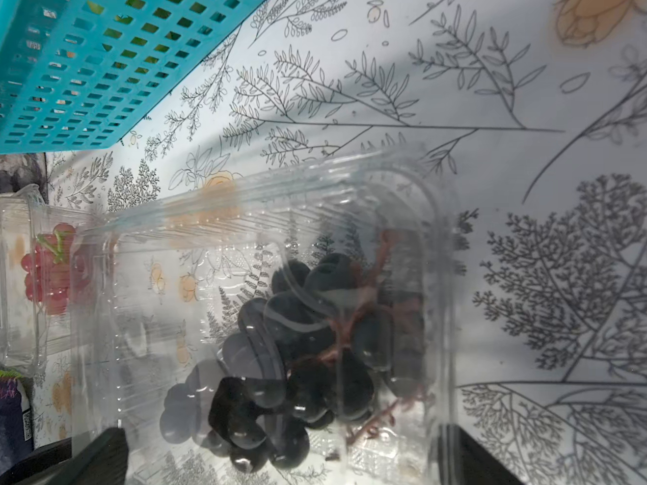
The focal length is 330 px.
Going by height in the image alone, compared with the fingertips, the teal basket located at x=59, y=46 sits higher.
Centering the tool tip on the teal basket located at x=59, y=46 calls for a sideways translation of 4.1 in left.
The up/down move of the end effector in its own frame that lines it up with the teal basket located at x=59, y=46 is 4.0 in up.
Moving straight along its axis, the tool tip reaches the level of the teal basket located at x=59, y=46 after 4.5 in.
